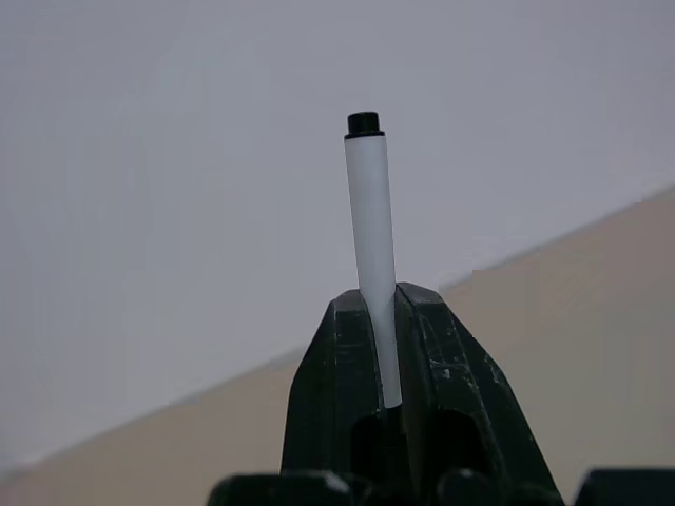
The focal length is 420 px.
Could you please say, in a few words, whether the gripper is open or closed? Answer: Closed around an object.
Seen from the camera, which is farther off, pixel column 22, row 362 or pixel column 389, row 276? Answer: Pixel column 22, row 362.
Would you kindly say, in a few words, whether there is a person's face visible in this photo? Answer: No, there isn't.
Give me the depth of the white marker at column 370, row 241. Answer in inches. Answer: 3.6 inches.
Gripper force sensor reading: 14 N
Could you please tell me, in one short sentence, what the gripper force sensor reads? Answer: The gripper force sensor reads 14 N.
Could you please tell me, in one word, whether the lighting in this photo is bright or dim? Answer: Dim
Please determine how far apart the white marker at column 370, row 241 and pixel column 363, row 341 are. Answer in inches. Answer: 1.1 inches.
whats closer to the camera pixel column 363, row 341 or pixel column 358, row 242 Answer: Pixel column 363, row 341.
